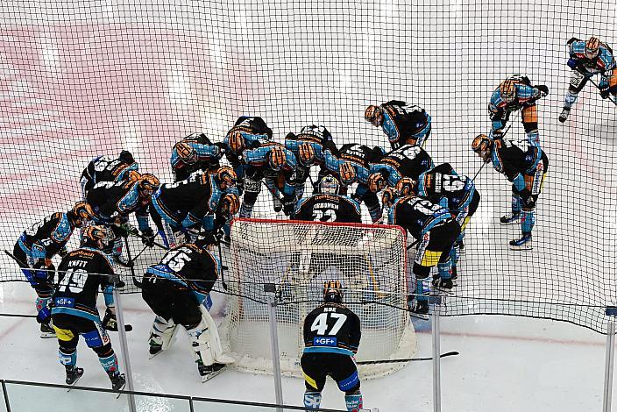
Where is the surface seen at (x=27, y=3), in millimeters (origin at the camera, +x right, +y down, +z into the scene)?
(-4509, -3257, 26812)

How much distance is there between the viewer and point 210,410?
9.30 m

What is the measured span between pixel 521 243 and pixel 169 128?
6804 millimetres

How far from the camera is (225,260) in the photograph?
14.6 m

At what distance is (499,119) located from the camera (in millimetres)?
16391

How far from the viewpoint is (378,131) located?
20.0 metres

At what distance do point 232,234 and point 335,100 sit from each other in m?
9.02

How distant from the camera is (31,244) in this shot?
494 inches

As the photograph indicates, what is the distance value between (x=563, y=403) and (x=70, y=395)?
3.21 metres

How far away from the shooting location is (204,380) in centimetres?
1161

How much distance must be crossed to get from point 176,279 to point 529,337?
2743mm

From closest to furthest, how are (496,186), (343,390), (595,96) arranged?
(343,390)
(496,186)
(595,96)

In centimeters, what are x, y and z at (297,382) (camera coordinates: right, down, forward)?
(-8, 122, 1159)

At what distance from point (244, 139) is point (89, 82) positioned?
28.6 feet

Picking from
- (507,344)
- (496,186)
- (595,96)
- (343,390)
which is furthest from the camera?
(595,96)

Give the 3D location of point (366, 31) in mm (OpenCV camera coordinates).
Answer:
(838, -2501, 24016)

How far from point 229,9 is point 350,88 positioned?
375 cm

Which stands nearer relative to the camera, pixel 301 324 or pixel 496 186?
pixel 301 324

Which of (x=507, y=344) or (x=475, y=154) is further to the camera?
(x=475, y=154)

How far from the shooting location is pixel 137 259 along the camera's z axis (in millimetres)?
15062

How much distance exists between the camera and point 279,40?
23484mm

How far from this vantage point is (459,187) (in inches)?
523

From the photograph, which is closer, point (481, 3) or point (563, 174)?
point (563, 174)
